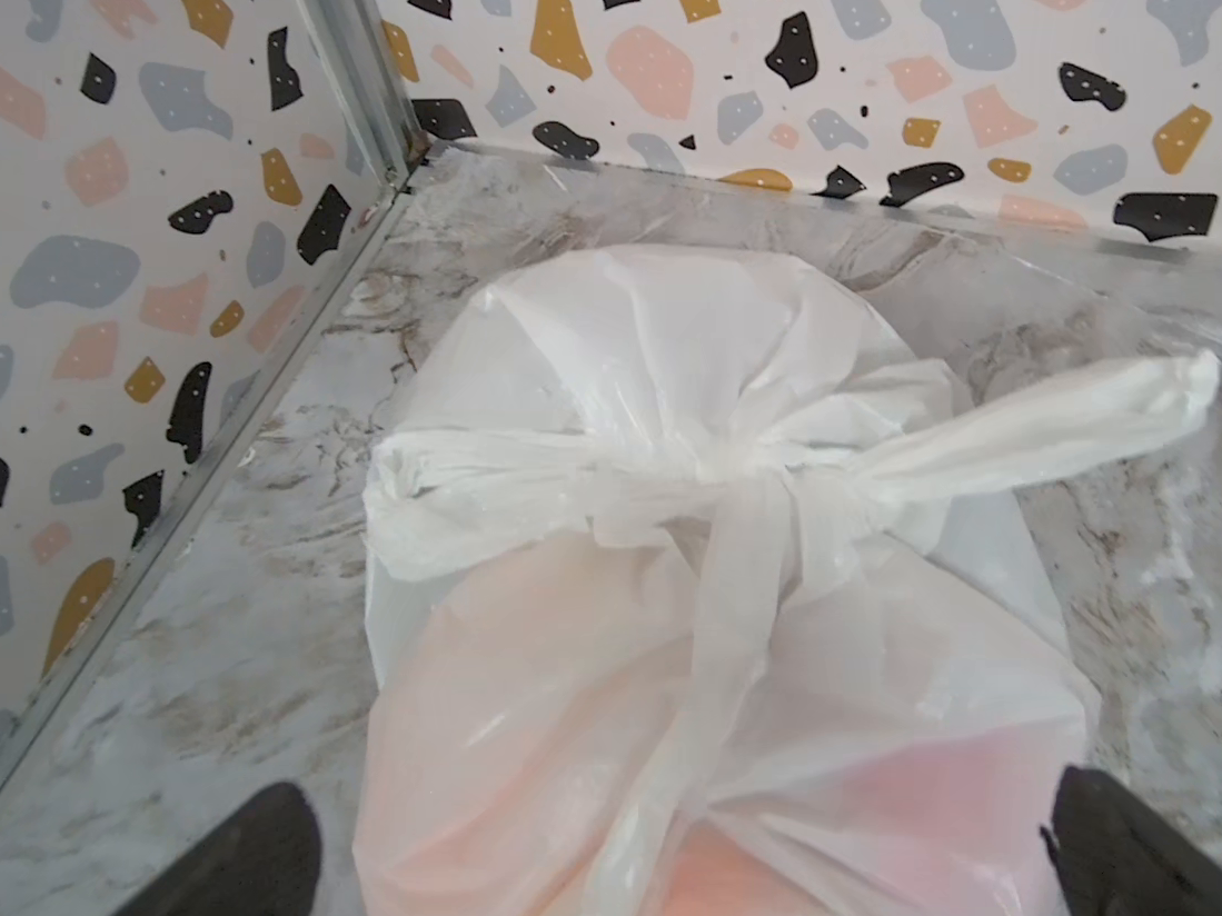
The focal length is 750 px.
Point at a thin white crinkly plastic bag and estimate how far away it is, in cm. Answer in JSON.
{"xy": [732, 621], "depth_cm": 23.2}
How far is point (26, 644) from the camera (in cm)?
36.6
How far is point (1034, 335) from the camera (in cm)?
42.3
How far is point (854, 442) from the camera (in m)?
0.26
